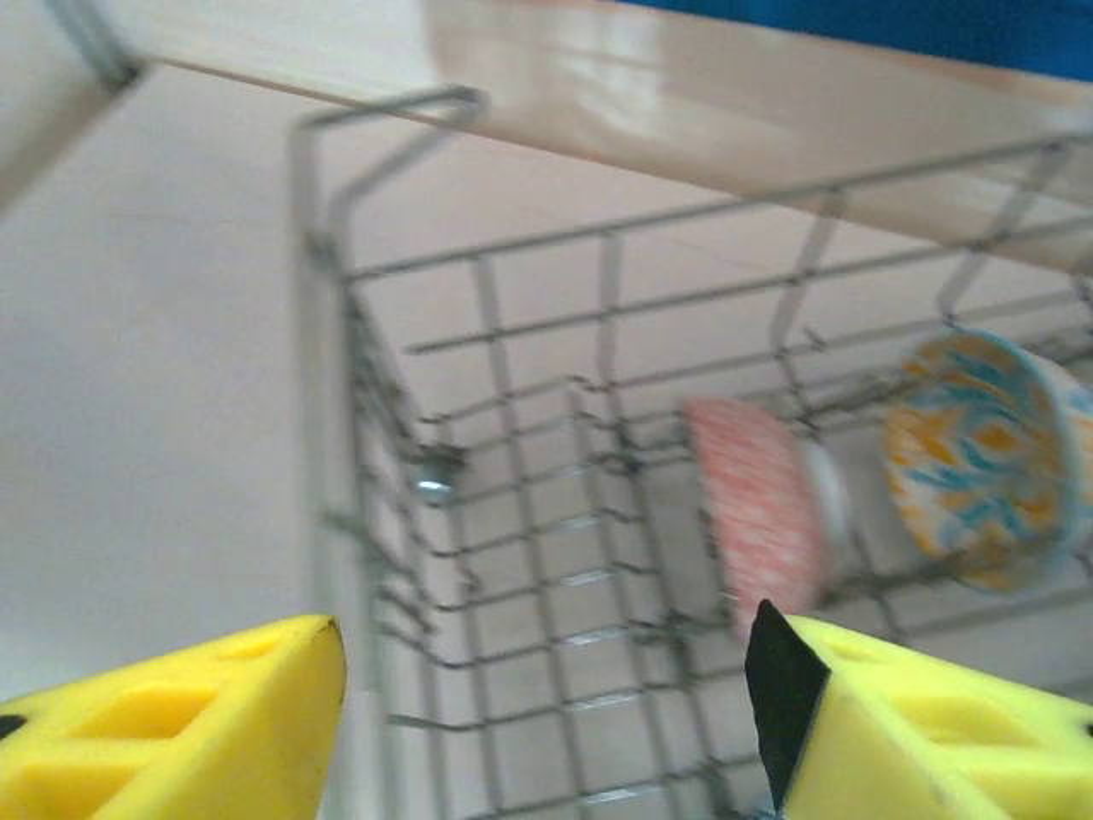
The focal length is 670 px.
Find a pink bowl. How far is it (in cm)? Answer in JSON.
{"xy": [760, 515], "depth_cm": 25.5}
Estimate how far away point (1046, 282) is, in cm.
46.5
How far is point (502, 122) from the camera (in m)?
0.568
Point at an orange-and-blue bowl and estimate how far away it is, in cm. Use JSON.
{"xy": [982, 451], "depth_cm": 34.9}
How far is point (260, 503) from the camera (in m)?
0.426
